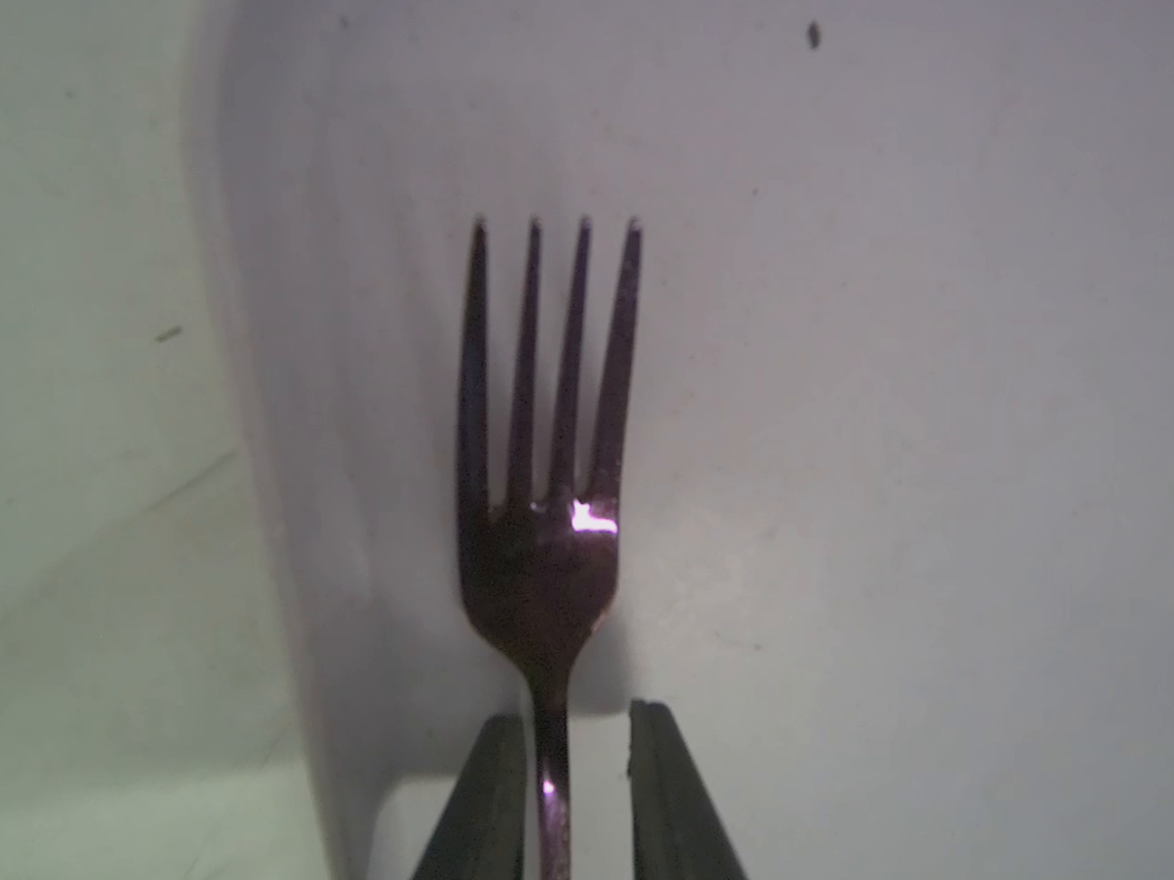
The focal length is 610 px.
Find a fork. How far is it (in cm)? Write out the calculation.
Location: (538, 548)
Edges: (459, 565), (616, 576)
Size in pixels = sqrt((616 - 459)^2 + (576 - 565)^2) = 157 px
True size ≈ 2.4 cm
Distance from the camera = focal length * true size / size in pixels = 610 * 2.4 / 157 = 9.3 cm
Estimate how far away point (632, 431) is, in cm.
8.9
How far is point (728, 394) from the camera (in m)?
0.092
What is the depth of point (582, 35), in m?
0.074
